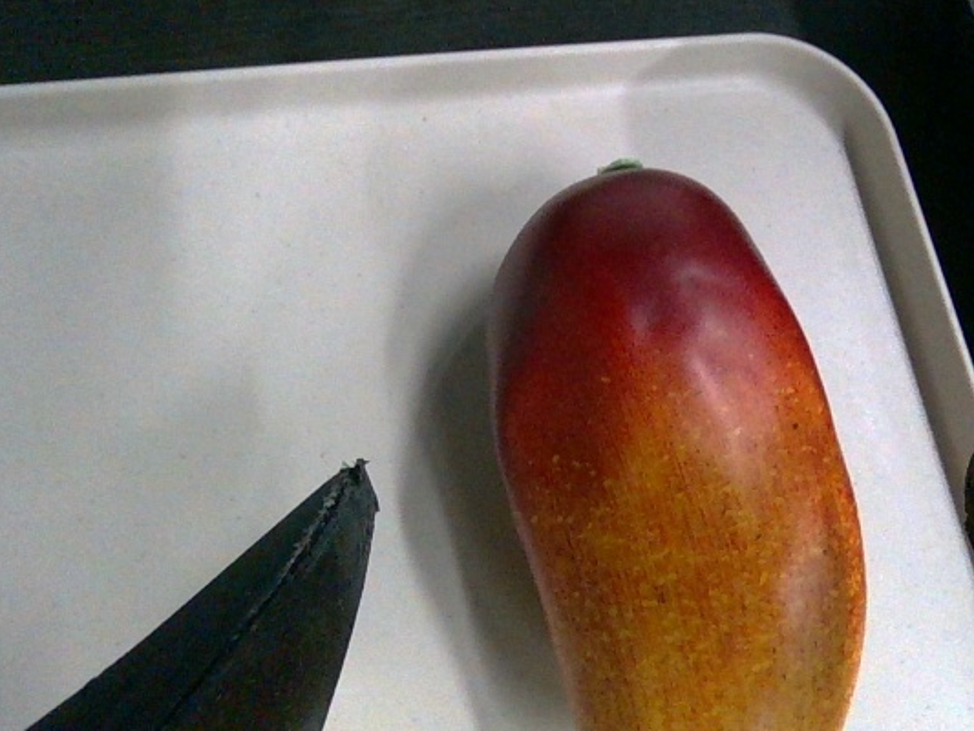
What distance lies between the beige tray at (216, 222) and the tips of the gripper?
12.7 cm
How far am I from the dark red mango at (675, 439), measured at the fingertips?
0.9 cm
